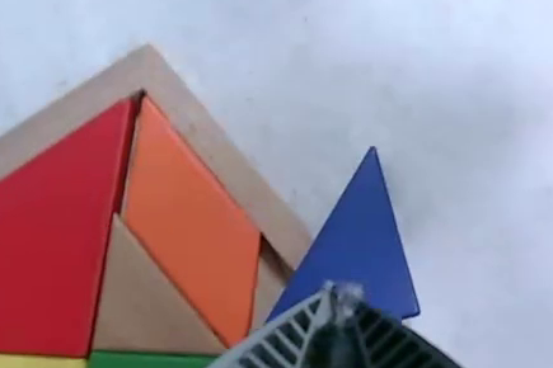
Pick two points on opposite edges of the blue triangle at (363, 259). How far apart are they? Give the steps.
Actual size ≈ 2.9 cm
Opposite edges: (319, 232), (413, 289)
Size in pixels = √((413 − 319)² + (289 − 232)²) = 110 px
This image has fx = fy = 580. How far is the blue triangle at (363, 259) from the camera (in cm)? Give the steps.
Depth = focal length × actual size ÷ size in pixels = 580 × 2.9 ÷ 110 = 15.3 cm
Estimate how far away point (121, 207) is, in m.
0.143
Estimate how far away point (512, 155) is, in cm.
16.8
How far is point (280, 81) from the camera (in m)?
0.160
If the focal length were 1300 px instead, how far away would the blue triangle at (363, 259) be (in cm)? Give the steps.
Depth = focal length × actual size ÷ size in pixels = 1300 × 2.9 ÷ 110 = 34.3 cm
